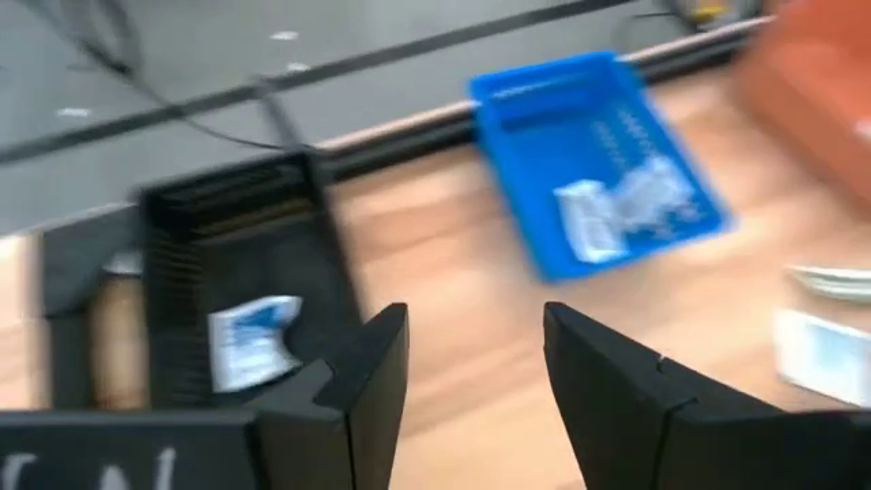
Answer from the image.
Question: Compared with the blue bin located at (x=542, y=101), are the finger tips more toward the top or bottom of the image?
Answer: The finger tips are closer to the bottom edge than the blue bin located at (x=542, y=101).

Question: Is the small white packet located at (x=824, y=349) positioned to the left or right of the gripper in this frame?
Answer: Confirmed: right.

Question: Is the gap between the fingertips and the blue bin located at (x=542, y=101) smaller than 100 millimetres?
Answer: No

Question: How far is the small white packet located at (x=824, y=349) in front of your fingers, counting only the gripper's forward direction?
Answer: The small white packet located at (x=824, y=349) is 14.5 centimetres ahead.

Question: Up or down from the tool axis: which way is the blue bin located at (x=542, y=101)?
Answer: In the gripper frame, pointing straight at the blue bin located at (x=542, y=101) requires the gripper to move up.

